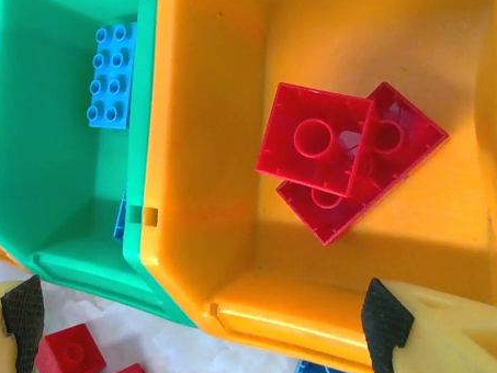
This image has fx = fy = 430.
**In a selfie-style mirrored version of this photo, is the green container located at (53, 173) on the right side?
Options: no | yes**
yes

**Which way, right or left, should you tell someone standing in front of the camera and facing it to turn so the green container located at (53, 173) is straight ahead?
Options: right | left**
right

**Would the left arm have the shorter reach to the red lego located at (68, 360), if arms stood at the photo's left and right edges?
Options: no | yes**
yes

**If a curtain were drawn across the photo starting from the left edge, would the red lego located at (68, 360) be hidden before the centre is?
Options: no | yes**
yes

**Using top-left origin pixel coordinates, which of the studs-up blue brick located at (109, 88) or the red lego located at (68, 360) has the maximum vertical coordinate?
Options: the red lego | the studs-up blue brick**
the red lego

